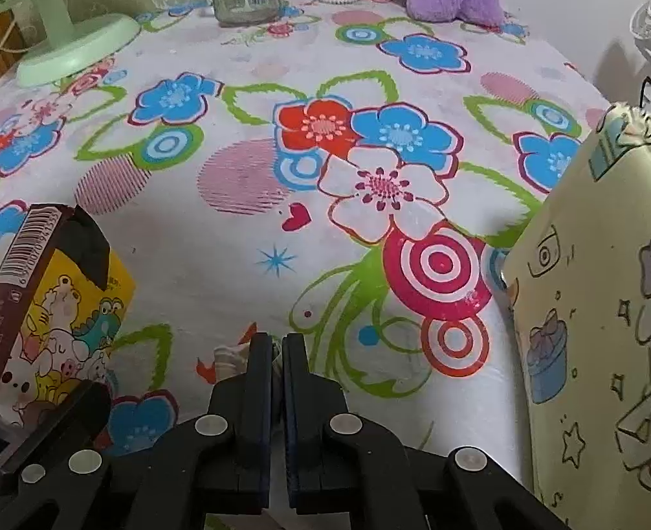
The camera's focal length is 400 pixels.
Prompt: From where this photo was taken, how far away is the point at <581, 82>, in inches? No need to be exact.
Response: The depth is 12 inches.

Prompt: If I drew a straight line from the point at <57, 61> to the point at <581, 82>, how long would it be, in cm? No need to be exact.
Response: Best guess: 55 centimetres.

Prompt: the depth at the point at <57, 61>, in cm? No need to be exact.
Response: 33 centimetres from the camera.

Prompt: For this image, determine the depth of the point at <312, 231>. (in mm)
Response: 192 millimetres or so.

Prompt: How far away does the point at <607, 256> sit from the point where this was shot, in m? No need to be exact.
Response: Estimated at 0.09 metres.

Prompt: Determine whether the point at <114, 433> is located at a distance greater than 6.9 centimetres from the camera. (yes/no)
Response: yes

